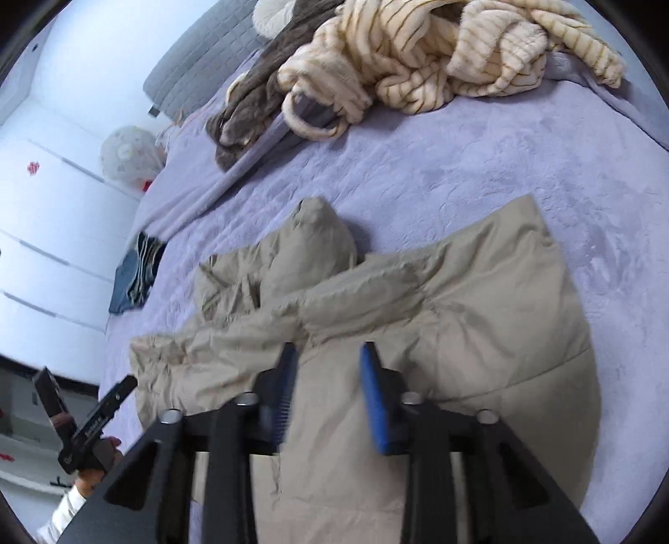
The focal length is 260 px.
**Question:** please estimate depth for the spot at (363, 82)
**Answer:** Approximately 10.8 inches.

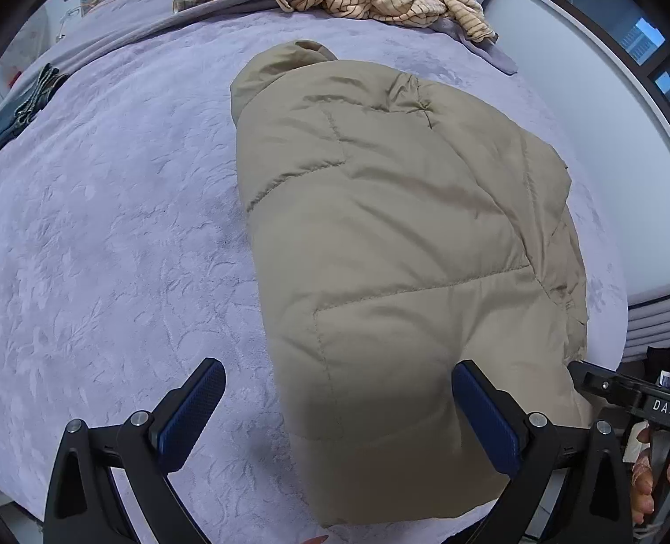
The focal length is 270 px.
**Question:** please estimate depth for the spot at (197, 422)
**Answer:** Approximately 3.0 inches.

